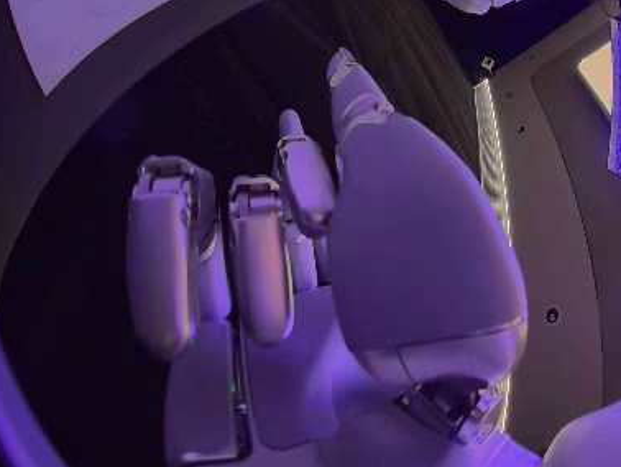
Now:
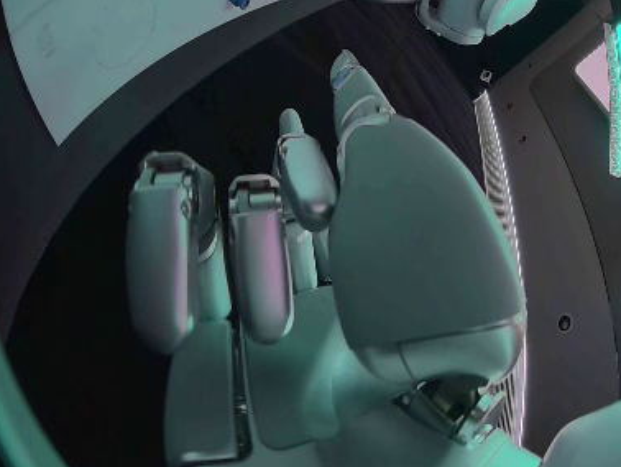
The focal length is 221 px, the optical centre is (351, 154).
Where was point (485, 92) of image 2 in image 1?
[486, 79]
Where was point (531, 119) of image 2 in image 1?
[530, 110]
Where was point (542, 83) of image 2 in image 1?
[544, 76]
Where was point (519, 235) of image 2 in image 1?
[513, 226]
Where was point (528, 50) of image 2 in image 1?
[531, 41]
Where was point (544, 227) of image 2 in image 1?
[537, 219]
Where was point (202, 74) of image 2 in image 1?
[197, 31]
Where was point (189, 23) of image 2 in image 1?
out of view
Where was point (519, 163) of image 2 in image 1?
[516, 153]
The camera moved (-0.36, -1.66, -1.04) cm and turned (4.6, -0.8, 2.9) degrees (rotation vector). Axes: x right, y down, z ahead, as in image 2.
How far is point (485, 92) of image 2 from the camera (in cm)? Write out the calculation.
In image 1: (486, 79)
Lens distortion: too large to triangulate
Depth ≈ 270.4 cm
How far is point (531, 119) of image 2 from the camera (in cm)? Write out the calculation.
In image 1: (530, 110)
Lens distortion: too large to triangulate
Depth ≈ 178.7 cm
